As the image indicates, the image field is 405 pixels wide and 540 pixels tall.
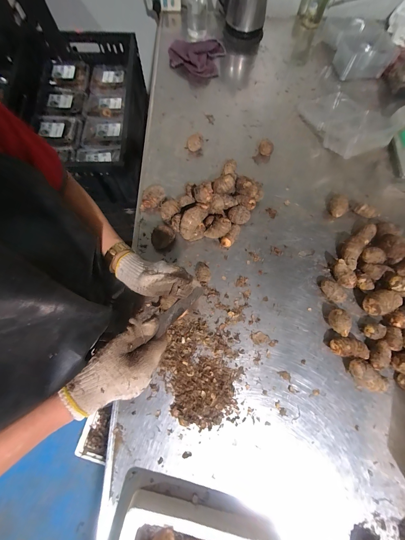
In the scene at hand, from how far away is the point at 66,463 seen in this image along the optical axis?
3.554 ft

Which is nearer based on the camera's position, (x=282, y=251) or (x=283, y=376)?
(x=283, y=376)

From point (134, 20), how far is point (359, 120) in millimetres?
955

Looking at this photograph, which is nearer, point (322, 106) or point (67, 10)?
point (322, 106)

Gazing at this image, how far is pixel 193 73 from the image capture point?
76.4 cm

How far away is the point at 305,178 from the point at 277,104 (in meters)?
0.285

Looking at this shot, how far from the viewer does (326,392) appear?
489 mm

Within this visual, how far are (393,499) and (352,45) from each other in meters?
1.324

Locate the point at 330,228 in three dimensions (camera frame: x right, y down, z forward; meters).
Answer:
(0.361, -0.118, 0.617)

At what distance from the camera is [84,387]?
0.895 ft

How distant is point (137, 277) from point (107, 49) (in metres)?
0.996

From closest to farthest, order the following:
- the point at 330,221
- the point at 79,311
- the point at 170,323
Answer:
the point at 79,311, the point at 170,323, the point at 330,221

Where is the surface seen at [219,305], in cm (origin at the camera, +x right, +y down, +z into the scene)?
(4.2, 8.7, 54.4)

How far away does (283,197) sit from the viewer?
0.643 metres

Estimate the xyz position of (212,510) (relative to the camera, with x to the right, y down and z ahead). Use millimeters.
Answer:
(19, 460, 418)

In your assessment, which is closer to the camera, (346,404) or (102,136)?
(346,404)

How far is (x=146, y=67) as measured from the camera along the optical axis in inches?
38.97

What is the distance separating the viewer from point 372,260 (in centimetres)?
54.3

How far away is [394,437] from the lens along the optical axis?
0.472 metres

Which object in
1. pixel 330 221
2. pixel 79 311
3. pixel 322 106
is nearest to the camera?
pixel 79 311

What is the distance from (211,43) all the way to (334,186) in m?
0.678

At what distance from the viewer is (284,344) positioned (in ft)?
1.699

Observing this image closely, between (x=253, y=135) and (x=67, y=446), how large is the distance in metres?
1.623
